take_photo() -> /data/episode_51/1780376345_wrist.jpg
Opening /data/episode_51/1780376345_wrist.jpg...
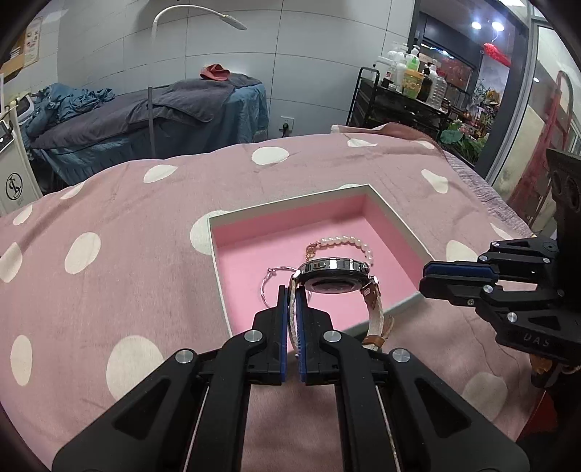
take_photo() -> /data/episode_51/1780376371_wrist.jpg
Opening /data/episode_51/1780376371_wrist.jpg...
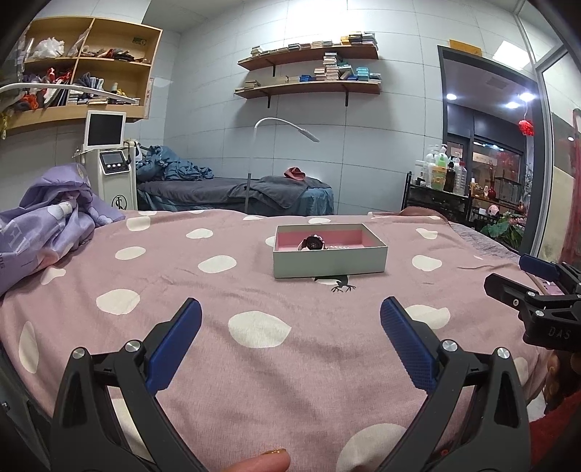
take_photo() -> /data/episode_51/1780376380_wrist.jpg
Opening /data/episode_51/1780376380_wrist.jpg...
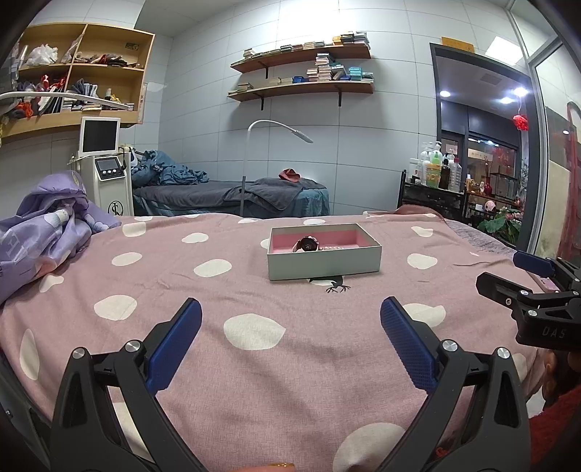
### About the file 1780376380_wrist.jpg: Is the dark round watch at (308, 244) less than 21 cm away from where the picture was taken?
no

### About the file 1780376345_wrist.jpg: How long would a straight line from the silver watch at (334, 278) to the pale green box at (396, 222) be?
Around 15.7 cm, point to point.

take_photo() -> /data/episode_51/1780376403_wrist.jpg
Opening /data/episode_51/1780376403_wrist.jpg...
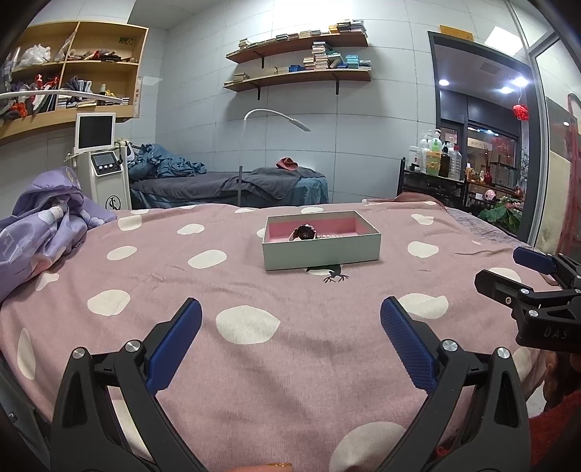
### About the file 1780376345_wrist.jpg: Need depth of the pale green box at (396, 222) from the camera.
Around 23.4 cm.

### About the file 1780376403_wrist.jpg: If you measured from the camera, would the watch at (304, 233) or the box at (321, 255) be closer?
The box.

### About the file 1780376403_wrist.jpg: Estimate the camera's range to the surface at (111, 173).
Depth: 107.7 cm.

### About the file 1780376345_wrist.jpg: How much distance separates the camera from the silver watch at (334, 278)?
It's about 11.6 cm away.

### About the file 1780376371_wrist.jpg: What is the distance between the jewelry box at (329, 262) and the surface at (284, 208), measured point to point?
77.5 cm

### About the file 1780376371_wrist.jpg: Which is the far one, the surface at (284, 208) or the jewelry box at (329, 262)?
The more distant is the surface at (284, 208).

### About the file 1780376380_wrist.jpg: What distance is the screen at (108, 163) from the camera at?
It's roughly 108.7 cm from the lens.

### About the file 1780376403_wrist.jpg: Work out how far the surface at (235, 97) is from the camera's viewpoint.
177.1 cm from the camera.

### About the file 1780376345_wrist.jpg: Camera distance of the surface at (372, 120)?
Close to 79.1 cm.

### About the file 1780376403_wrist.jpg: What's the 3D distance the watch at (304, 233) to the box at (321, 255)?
Somewhere around 10.3 cm.

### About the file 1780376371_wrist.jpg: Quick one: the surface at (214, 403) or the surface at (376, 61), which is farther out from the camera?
The more distant is the surface at (376, 61).

